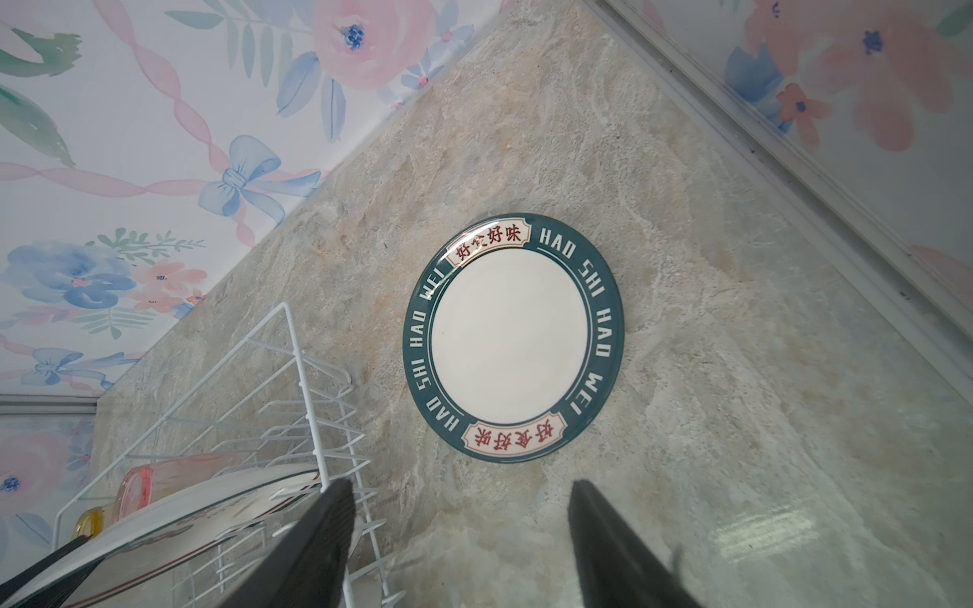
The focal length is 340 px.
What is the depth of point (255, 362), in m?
0.49
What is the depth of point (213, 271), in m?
0.61
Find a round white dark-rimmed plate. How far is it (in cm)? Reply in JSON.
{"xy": [515, 321], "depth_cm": 30.2}
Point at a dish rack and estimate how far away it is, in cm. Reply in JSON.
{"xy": [282, 423], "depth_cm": 43.2}
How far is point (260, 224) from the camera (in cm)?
56.4
